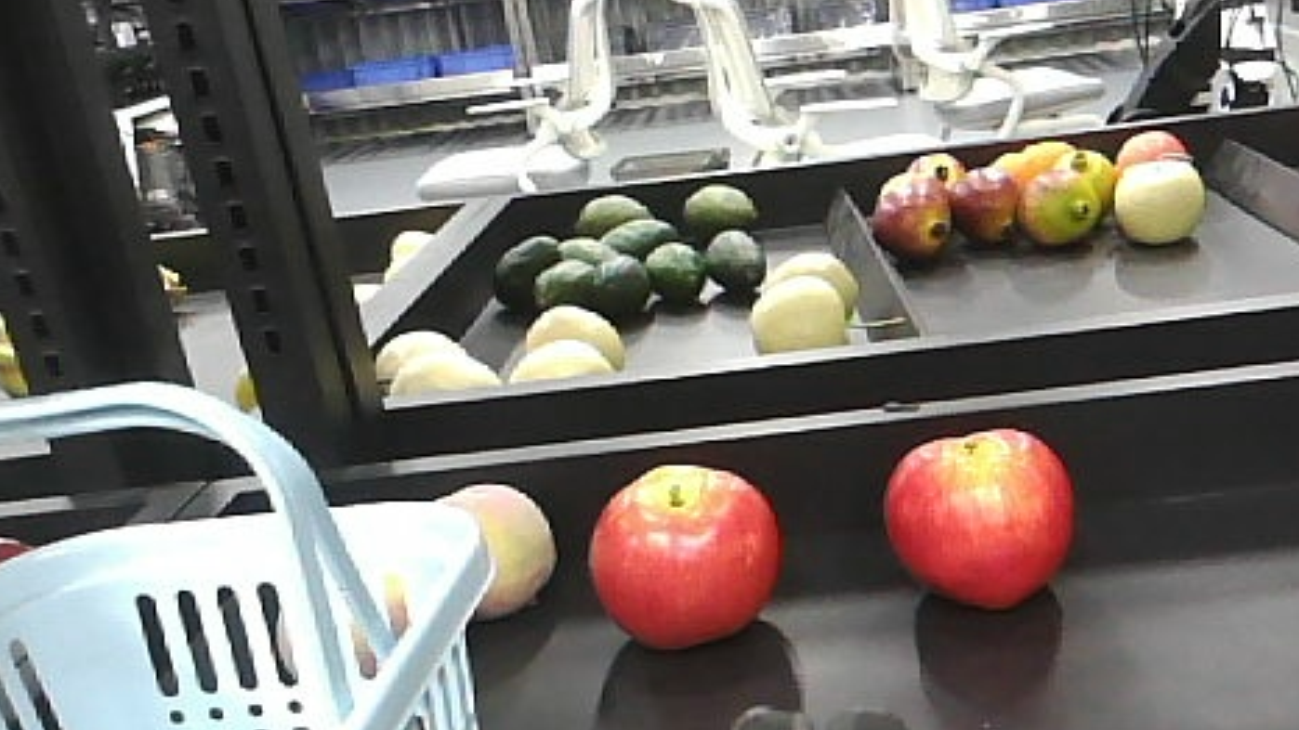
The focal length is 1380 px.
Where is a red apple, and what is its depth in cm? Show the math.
Location: (979, 505)
Edges: (885, 519), (1071, 519)
Apparent span = 1071 − 885 = 186 px
True span ≈ 9.6 cm
Distance from the camera = focal length × true span / apparent span = 1380 × 9.6 / 186 = 71.2 cm
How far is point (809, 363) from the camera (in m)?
0.910
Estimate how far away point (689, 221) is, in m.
1.525
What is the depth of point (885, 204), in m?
1.382
